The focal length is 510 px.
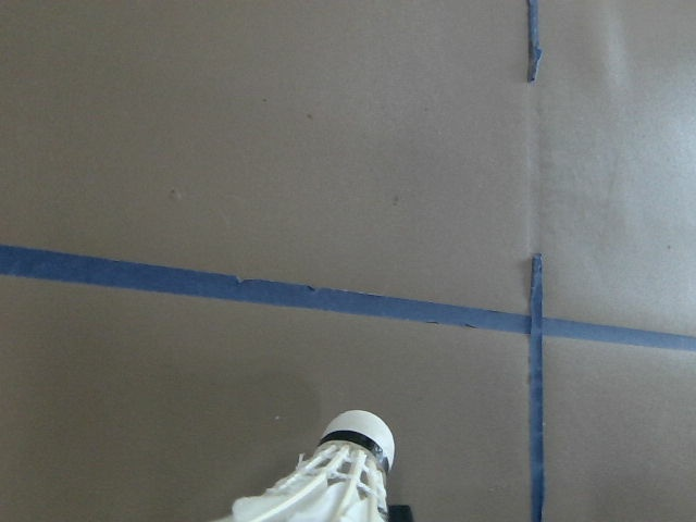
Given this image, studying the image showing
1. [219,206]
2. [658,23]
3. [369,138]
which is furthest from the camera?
[658,23]

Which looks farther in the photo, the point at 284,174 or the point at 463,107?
the point at 463,107

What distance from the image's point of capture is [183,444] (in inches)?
7.48

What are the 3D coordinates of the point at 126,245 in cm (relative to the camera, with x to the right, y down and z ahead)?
(-8.3, -1.0, 19.1)

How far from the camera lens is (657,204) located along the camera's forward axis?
36.6cm

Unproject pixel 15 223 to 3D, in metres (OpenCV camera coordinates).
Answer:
(-0.114, -0.016, 0.175)

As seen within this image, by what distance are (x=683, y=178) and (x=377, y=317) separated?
298 millimetres

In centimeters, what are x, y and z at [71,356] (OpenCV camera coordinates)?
(-9.6, 3.0, 17.7)

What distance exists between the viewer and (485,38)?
0.995ft

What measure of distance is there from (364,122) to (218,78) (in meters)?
0.073

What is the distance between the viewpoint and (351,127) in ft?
0.812

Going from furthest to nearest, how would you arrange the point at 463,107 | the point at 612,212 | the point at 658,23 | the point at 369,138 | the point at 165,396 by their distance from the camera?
the point at 658,23 > the point at 612,212 > the point at 463,107 > the point at 369,138 > the point at 165,396

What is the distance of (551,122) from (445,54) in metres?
0.088

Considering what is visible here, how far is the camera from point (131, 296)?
0.189 metres

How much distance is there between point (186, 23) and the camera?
0.707 ft

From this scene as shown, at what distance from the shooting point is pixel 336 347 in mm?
226

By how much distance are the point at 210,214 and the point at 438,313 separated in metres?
0.121

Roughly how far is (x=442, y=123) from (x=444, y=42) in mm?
49

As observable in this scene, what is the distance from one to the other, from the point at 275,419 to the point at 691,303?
0.321 m

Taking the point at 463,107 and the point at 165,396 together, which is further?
the point at 463,107

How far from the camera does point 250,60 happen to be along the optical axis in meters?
0.227

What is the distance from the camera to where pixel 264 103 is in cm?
22.7
